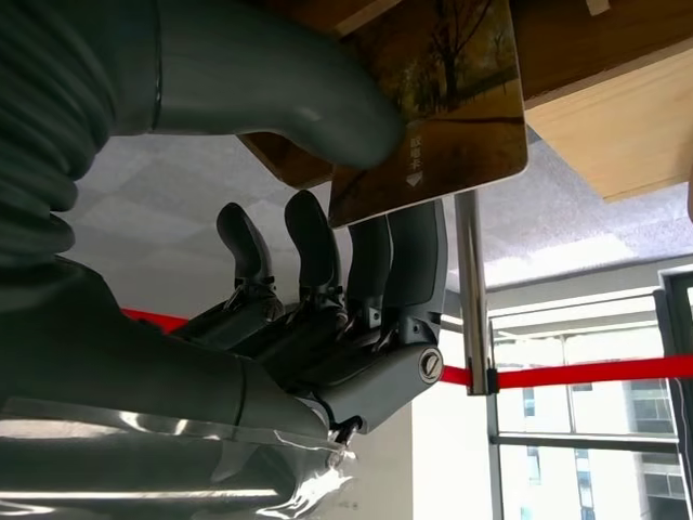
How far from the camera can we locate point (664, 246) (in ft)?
7.903

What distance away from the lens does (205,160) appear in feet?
6.000

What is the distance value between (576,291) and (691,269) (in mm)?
628

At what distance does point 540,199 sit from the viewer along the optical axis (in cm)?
200.2

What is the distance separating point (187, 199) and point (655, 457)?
3.193 meters

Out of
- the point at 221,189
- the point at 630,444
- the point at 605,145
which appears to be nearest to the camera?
the point at 605,145

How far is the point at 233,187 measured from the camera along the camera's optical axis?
2.018m

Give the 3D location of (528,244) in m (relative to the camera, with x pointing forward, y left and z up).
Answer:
(2.469, -0.987, 0.085)

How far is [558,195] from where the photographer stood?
1.967 m

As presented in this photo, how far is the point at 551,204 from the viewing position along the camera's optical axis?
2.040 metres

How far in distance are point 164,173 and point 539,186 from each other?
1.544 meters

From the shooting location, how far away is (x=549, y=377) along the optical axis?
110.9 centimetres

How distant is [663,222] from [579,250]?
0.449 meters

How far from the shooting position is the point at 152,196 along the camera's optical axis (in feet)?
6.927

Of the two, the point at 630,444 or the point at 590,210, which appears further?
the point at 630,444

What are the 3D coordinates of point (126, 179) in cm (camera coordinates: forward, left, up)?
(197.9, 91.2, 33.5)

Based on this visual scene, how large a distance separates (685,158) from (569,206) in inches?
72.33

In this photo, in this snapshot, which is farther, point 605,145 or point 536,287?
point 536,287

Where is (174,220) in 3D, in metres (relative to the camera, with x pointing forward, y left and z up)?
(2.352, 0.846, 0.196)

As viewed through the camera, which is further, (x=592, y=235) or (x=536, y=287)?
(x=536, y=287)

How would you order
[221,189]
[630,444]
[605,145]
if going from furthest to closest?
[630,444] → [221,189] → [605,145]

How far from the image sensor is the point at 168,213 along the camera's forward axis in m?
2.282

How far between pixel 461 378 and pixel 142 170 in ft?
4.843
